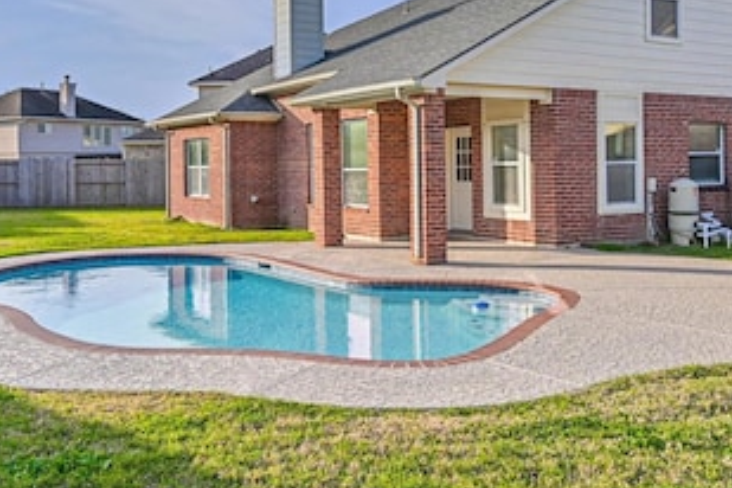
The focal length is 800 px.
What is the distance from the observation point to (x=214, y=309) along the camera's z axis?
10.6 meters

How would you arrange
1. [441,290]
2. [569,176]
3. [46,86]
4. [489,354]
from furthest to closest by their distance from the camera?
[46,86]
[569,176]
[441,290]
[489,354]

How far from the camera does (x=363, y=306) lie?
10173 mm

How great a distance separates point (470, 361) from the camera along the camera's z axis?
21.5 ft

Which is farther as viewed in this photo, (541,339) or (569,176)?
(569,176)

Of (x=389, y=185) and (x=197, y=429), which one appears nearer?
(x=197, y=429)

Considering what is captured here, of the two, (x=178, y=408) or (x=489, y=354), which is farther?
(x=489, y=354)

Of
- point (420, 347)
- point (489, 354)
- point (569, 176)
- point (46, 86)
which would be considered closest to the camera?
point (489, 354)

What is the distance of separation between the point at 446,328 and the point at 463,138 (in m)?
7.51

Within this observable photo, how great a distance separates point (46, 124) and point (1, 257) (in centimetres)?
3543

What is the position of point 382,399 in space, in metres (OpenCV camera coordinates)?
(0.11, 1.04, 5.61)

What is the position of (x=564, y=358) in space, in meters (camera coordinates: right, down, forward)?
(1.60, 0.91, 6.57)

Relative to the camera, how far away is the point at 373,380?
6.11 metres

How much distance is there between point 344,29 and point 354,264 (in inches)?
465

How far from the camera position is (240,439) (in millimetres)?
4778

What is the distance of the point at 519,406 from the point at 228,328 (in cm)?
482

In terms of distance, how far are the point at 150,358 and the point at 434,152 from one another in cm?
640

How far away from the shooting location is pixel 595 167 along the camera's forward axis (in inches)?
539

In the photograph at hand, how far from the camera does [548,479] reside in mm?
4161

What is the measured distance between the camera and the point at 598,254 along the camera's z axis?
41.6 feet

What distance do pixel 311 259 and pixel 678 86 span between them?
24.2 ft

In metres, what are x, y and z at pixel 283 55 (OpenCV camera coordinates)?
(-1.95, -4.43, 18.37)

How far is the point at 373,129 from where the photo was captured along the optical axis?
14135 millimetres
